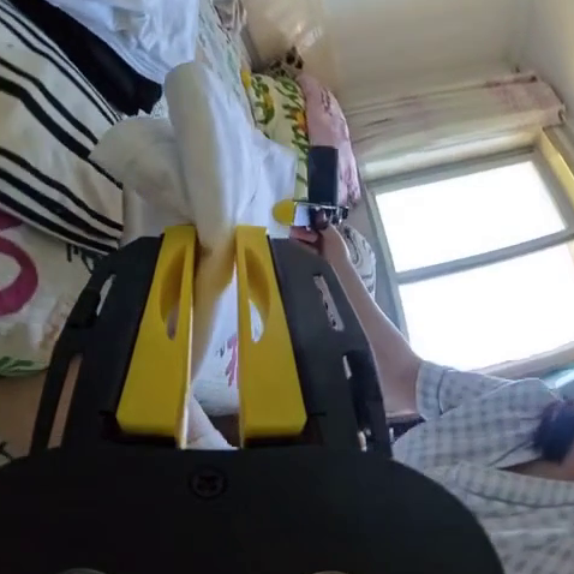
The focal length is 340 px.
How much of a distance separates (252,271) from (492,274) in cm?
220.6

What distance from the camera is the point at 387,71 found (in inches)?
79.80

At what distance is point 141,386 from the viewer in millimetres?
69

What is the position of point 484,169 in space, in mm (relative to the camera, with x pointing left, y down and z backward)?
(-1420, -735, -2097)

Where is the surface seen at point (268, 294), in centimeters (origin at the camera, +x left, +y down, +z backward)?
(0.5, 0.2, -9.5)

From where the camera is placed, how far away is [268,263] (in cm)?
10.2

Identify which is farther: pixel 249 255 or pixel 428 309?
pixel 428 309

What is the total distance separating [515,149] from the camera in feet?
6.803

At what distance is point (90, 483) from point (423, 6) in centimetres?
251.4

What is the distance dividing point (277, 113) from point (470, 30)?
1.618 metres

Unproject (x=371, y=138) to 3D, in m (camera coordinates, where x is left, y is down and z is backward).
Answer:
(-0.590, -0.942, -2.070)

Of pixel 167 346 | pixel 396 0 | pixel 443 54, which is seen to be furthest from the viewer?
pixel 443 54

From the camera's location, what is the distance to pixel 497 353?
1.728 m

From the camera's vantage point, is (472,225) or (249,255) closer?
(249,255)

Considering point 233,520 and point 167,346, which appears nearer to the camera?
point 233,520

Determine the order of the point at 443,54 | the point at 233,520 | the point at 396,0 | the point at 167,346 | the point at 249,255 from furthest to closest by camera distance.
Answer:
the point at 443,54 > the point at 396,0 > the point at 249,255 > the point at 167,346 > the point at 233,520

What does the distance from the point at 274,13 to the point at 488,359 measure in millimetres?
2261

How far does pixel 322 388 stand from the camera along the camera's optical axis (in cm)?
7.5

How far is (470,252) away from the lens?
6.549 feet

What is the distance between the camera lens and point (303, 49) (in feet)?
5.895

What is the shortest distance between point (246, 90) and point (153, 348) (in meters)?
1.532

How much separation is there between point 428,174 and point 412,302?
90.4cm

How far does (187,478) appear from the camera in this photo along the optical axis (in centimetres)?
5.2
